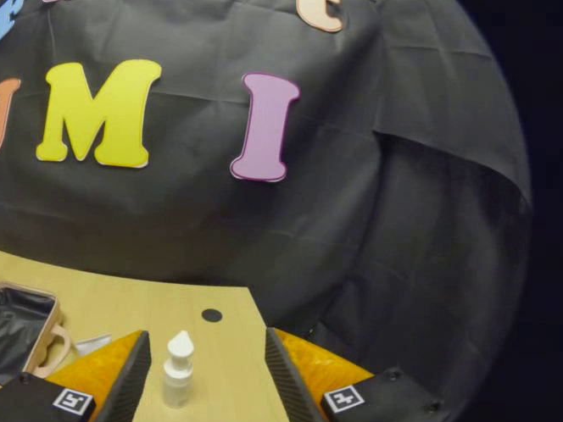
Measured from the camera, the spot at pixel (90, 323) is 44.1 cm away.
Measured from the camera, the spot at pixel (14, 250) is 50.4 cm away.
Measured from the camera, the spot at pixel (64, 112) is 49.5 cm away.
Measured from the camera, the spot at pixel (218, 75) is 63.1 cm away.
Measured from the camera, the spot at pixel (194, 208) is 70.0 cm away.
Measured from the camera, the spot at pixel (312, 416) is 6.8 cm away.
